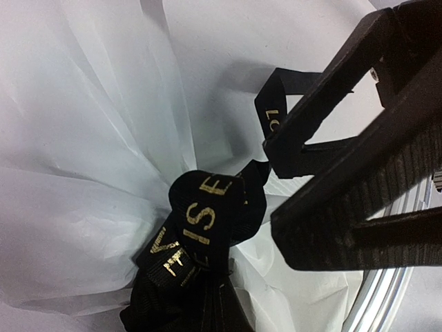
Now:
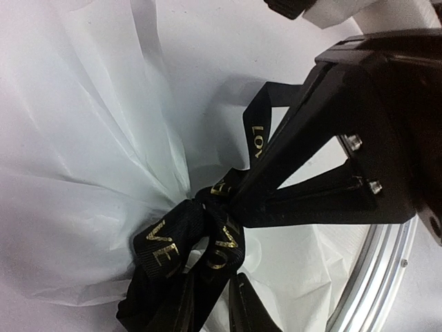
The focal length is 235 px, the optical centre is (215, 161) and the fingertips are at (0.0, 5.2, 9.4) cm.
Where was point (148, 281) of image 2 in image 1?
[155, 290]
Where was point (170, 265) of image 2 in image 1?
[183, 272]
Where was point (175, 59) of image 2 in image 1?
[181, 40]
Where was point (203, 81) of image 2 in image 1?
[211, 66]
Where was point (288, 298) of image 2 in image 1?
[303, 303]
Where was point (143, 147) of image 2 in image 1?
[145, 135]
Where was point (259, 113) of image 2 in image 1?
[273, 98]
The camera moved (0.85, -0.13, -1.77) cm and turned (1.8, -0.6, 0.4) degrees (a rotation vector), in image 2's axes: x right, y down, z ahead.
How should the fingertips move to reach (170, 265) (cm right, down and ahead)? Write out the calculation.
Same point in image 1: (183, 272)
Lens distortion: large, but it has little effect on this depth
With the camera's turn undone = (183, 272) rotated by (-1.8, 0.6, -0.4) degrees = (186, 281)
Disparity in x = 186 − 170 = 16 px
Pixels from centre = 186 − 215 = -29 px
Depth = (focal length × move right − pixels from centre × move ahead) / disparity = (235 × 0.85 − (-29) × (-1.77)) / 16 = (199.75 − 51.33) / 16 = 148.42 / 16 = 9.3 cm
Right of the camera ≈ -1.9 cm
Down from the camera ≈ 4.4 cm
From the fingertips = (right, down, depth) − fingertips = (-1.9, 4.4, 9.3) − (0.0, 5.2, 9.4) = (-1.9, -0.8, -0.1) cm
Between the fingers? yes
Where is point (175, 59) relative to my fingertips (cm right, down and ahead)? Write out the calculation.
Same point in image 1: (181, 40)
Lens distortion: too large to triangulate
Depth by eye ≈ 19.4 cm
Right of the camera ≈ -3.6 cm
Down from the camera ≈ -9.1 cm
From the fingertips = (right, down, depth) − fingertips = (-3.6, -9.1, 19.4) − (0.0, 5.2, 9.4) = (-3.6, -14.3, 10.0) cm
Between the fingers? no
